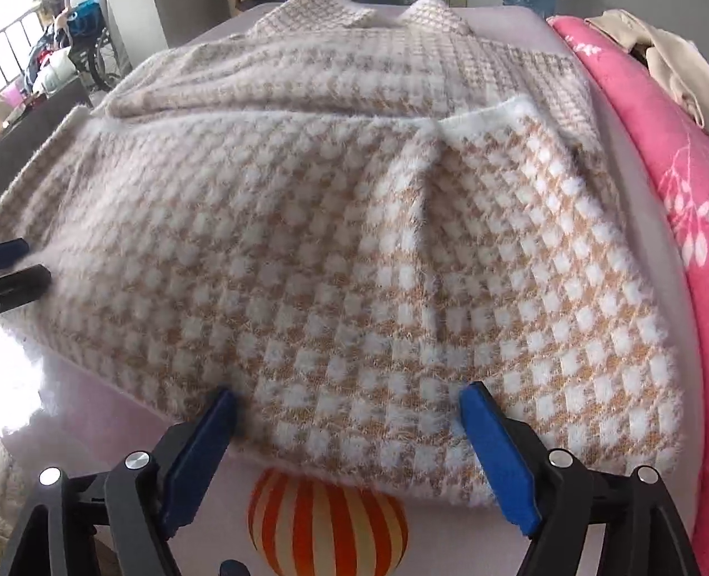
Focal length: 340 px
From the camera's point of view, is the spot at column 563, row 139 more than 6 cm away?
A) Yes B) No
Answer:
A) Yes
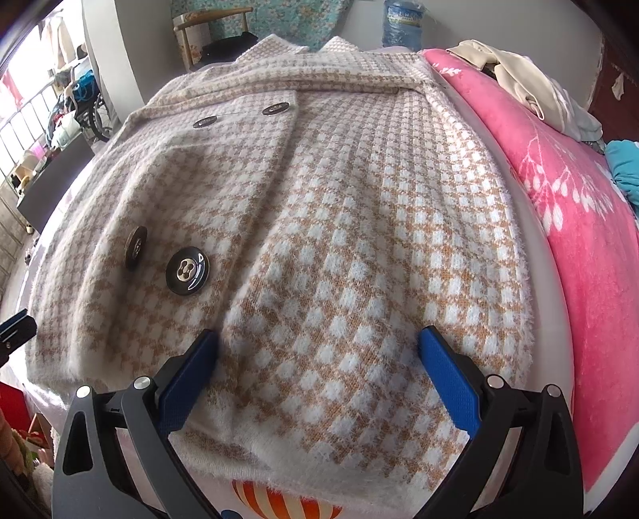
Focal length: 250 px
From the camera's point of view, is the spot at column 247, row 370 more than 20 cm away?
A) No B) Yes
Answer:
A) No
